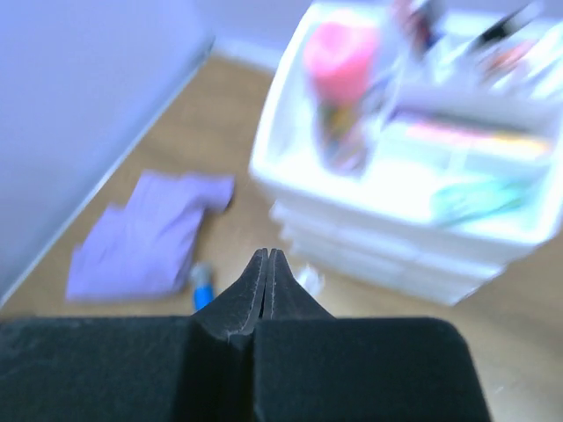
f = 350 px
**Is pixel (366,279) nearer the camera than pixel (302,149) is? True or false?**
false

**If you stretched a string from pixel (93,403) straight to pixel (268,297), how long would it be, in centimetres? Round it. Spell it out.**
six centimetres

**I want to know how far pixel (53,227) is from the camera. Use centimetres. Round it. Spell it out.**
sixty-four centimetres

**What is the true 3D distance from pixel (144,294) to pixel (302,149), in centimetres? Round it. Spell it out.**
thirty-four centimetres

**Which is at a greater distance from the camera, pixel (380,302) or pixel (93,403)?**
pixel (380,302)

